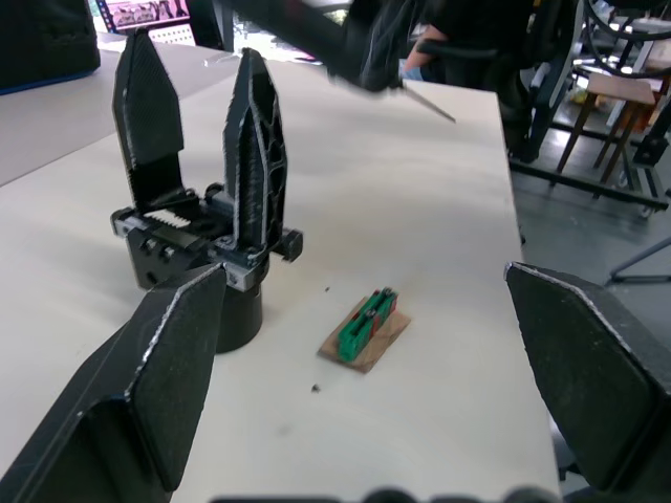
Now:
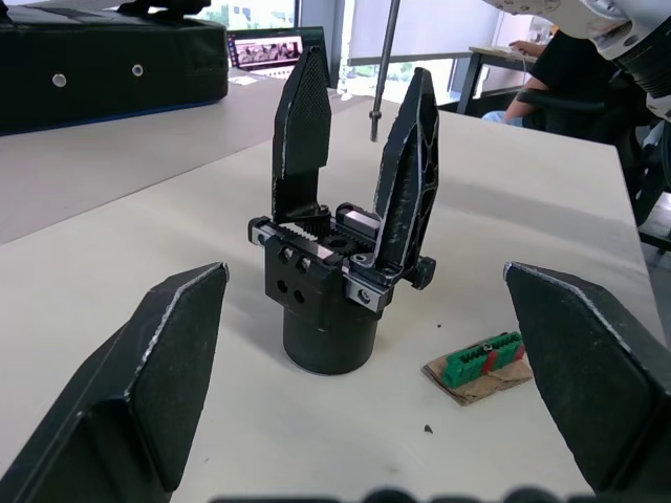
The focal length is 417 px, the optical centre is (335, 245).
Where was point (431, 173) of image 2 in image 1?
[277, 151]
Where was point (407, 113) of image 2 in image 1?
[240, 95]
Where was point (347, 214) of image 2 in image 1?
[214, 195]
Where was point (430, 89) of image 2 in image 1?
[261, 68]
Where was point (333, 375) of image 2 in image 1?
[224, 353]
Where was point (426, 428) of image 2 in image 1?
[314, 387]
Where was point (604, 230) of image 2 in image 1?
[480, 177]
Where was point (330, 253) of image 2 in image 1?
[195, 238]
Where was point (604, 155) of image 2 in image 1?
[484, 103]
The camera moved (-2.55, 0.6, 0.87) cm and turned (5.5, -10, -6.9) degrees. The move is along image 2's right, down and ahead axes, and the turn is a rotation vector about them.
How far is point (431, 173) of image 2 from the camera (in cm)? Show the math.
Same point in image 1: (277, 151)
Lens distortion: small
With the camera's turn undone = (277, 151) rotated by (-5.5, 10, 6.9) degrees = (359, 191)
Shift in x = 359 - 431 = -72 px
Pixels from centre = 359 - 335 = 24 px
Depth = (focal length * move right - pixels from centre * move ahead) / shift = (417 * (-2.55) - 24 * 0.87) / (-72) = (-1063.35 - 20.88) / (-72) = -1084.23 / (-72) = 15.1 cm
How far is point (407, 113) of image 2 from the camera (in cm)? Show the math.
Same point in image 1: (240, 95)
Lens distortion: small
With the camera's turn undone = (240, 95) rotated by (-5.5, 10, 6.9) degrees = (331, 136)
Shift in x = 331 - 407 = -76 px
Pixels from centre = 331 - 335 = -4 px
Depth = (focal length * move right - pixels from centre * move ahead) / shift = (417 * (-2.55) - (-4) * 0.87) / (-76) = (-1063.35 - (-3.48)) / (-76) = -1059.87 / (-76) = 13.9 cm
